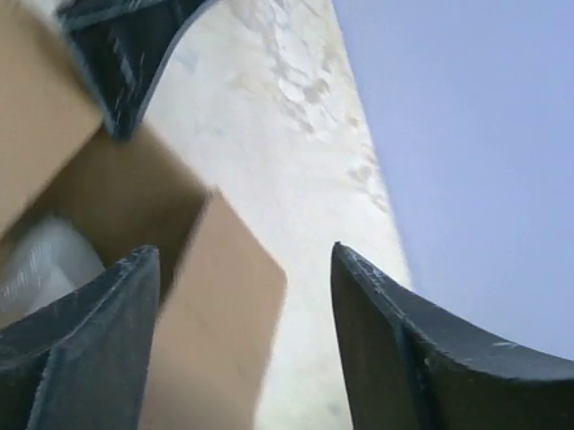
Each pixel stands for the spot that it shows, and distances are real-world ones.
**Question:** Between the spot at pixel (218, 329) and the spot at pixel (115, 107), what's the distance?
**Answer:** 0.142 meters

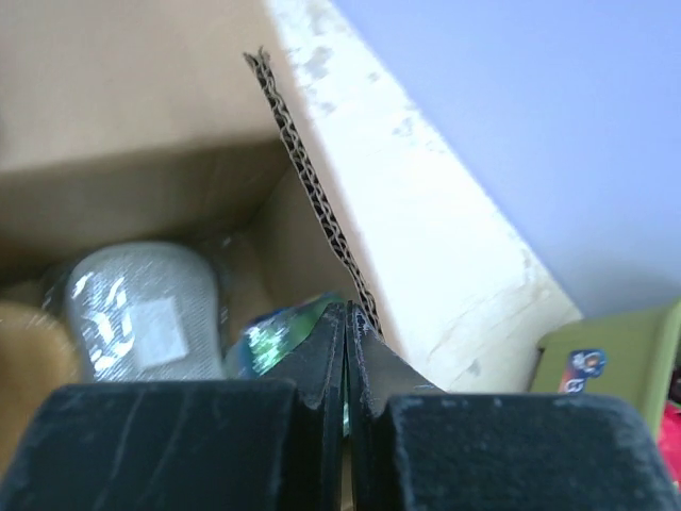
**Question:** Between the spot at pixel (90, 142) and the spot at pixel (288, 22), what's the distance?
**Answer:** 0.357 meters

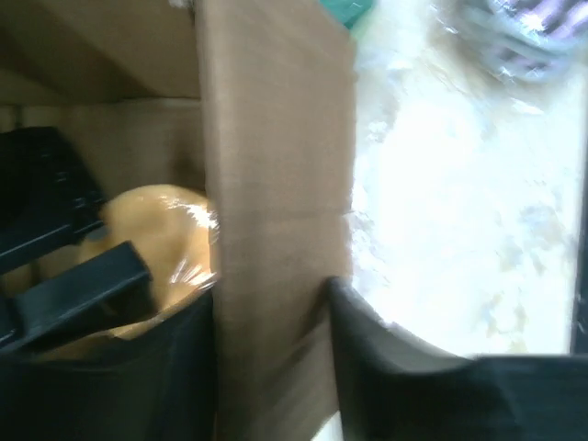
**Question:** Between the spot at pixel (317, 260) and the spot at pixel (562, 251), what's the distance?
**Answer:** 0.256 meters

